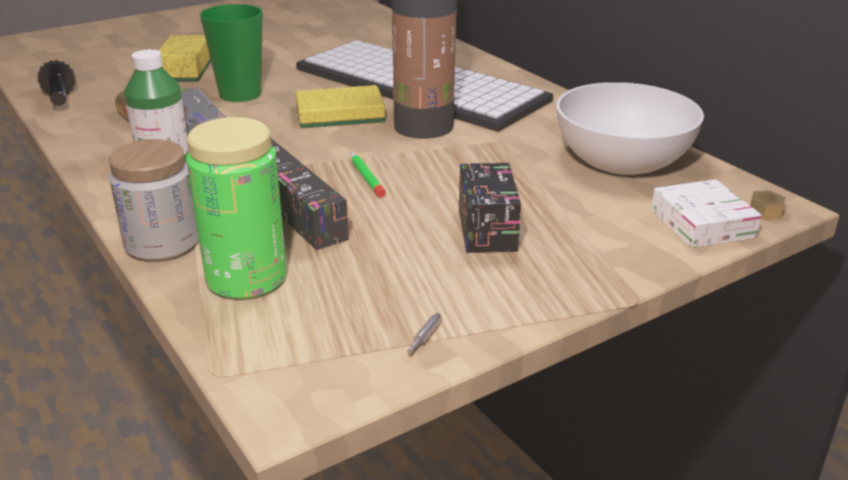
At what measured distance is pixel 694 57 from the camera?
3.750ft

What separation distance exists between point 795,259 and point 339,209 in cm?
61.3

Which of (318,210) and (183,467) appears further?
(183,467)

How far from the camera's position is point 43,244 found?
2.513 m

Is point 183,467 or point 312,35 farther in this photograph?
point 183,467

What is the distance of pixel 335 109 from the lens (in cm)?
109.2

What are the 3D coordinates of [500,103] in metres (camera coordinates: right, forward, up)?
(0.099, 1.125, 0.177)

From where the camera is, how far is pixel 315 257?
83.3cm

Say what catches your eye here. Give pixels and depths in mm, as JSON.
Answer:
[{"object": "bowl", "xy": [630, 120], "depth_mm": 1059}, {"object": "bottle", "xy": [155, 101], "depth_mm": 945}]

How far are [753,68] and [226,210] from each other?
2.278 ft

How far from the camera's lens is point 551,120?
44.13 inches

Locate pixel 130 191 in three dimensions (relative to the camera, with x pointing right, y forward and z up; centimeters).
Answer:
(-26.4, 78.3, 4.4)

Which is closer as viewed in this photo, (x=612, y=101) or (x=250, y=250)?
(x=250, y=250)

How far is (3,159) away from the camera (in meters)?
2.994

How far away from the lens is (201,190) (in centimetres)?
71.8

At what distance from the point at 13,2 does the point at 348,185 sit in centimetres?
326.9

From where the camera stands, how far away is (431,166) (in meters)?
1.003

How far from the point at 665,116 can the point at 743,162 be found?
0.159m
